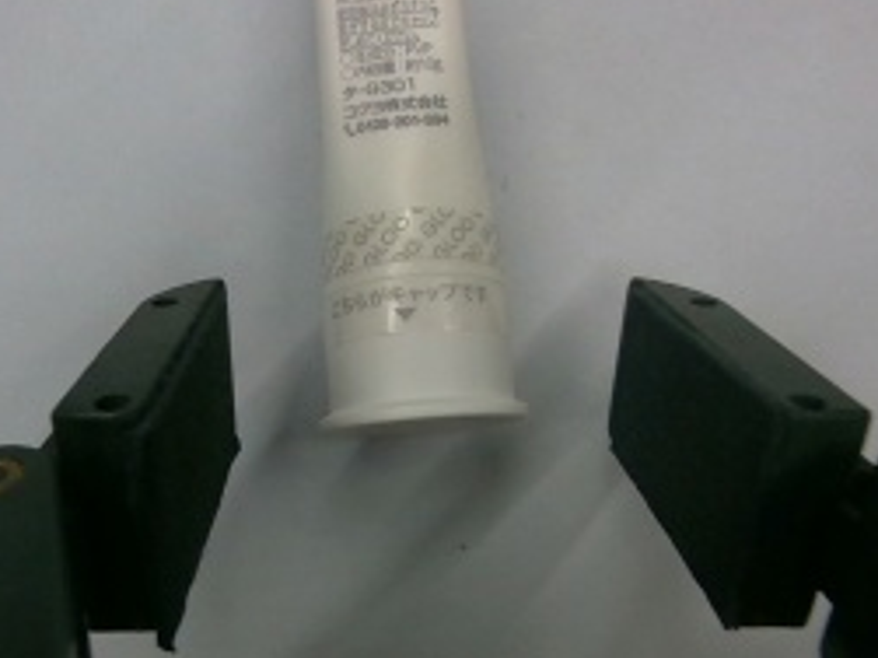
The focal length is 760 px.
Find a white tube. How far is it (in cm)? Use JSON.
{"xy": [404, 215], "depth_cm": 9.3}
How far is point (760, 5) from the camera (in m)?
0.115
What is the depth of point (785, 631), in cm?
10.4
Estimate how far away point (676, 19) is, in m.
0.116
